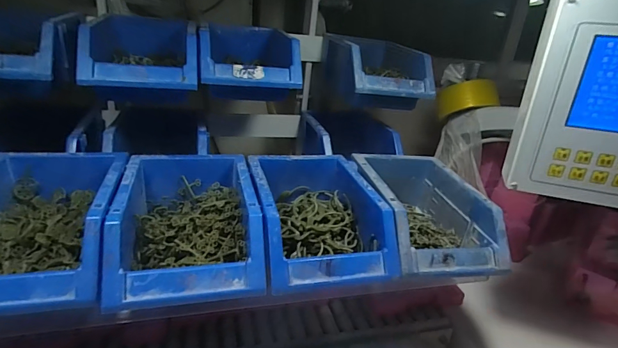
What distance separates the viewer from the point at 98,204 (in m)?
0.309

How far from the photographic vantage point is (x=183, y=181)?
0.423m

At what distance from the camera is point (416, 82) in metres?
0.515

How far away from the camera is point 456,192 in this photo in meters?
0.442

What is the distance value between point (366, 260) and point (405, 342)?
0.161m

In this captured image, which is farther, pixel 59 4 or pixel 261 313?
pixel 59 4

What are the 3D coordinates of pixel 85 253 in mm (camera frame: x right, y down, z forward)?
(-172, 61, 286)

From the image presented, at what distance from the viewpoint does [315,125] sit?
57.8 cm

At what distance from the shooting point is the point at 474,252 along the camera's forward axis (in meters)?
0.368

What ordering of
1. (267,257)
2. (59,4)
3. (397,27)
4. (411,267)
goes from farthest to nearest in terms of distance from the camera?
(397,27) > (59,4) > (411,267) > (267,257)

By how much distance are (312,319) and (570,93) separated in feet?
1.212

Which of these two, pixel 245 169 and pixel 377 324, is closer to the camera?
pixel 245 169

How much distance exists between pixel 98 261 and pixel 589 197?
1.463ft

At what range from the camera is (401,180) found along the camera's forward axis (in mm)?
499

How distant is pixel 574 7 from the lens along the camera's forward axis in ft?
1.036

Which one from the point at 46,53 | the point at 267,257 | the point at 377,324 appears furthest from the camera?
the point at 377,324

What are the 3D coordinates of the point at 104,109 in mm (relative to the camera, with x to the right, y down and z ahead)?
(-312, -99, 568)

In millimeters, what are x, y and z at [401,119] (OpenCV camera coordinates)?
(261, -153, 1049)

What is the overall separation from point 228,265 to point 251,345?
164 mm

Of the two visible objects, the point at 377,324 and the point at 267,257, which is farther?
the point at 377,324

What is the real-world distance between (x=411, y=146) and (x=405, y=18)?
0.345m

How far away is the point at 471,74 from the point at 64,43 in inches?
22.83

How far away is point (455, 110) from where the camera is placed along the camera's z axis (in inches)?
24.70
